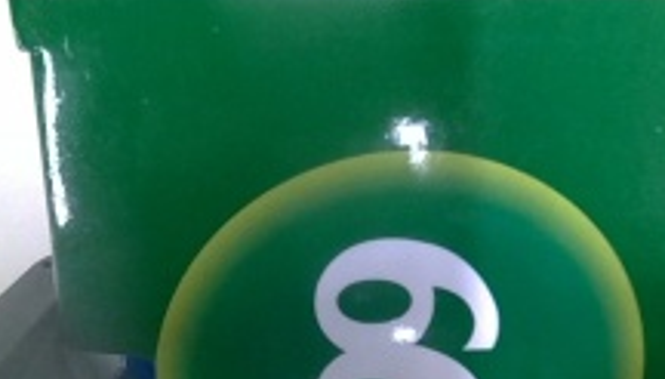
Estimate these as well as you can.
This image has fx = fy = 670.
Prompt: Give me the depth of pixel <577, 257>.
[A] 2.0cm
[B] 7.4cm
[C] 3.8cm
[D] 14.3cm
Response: [B]

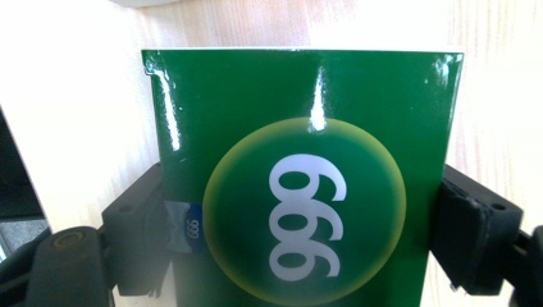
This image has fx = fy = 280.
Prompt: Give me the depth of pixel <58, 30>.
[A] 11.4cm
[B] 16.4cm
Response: [B]

